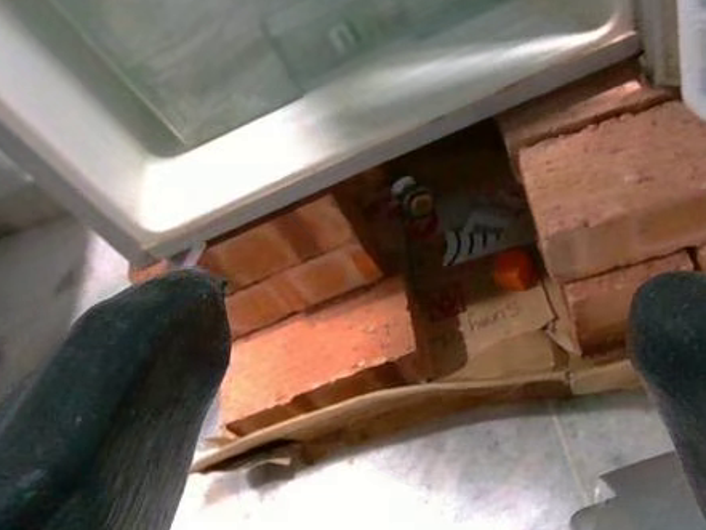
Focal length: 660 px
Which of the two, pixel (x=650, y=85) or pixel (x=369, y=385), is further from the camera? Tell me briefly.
Pixel (x=369, y=385), it's more distant.
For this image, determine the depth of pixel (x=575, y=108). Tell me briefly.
Depth: 49.6 centimeters.
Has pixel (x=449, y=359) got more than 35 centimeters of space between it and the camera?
yes
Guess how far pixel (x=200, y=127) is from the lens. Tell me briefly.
The camera is 57.6 centimeters from pixel (x=200, y=127).
